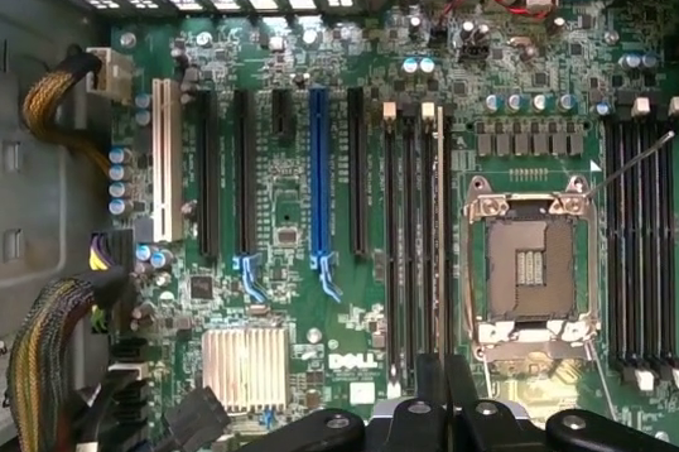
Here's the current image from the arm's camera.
[request] How far back from the lens is the CPU socket?
[reply] 27.8 centimetres
[request] Can the hand, opened 6 centimetres, get around the heatsink? Reply YES or NO.
[reply] YES
[request] Am I right that the CPU socket is wider than 3.9 centimetres? Reply YES or NO.
[reply] YES
[request] Estimate depth: the heatsink.
[reply] 26.8 centimetres
